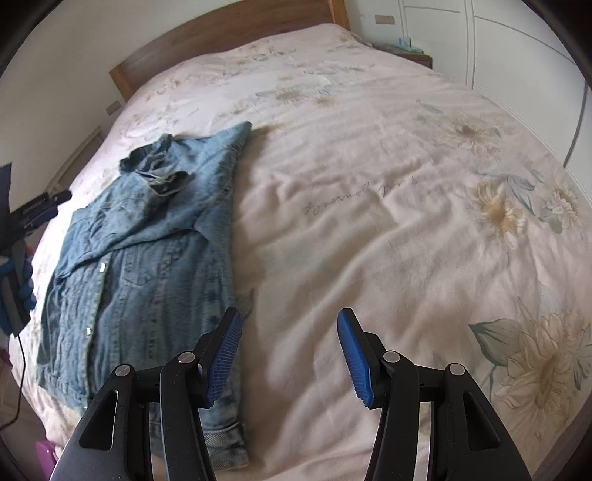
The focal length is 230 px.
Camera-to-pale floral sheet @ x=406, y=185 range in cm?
21.9 centimeters.

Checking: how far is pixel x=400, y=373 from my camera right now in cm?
6.5 centimeters.

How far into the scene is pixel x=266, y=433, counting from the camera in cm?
13.3 centimeters.

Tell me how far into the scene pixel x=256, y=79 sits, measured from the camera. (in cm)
59.7 centimeters.

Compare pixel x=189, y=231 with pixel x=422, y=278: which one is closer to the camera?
Pixel x=422, y=278.

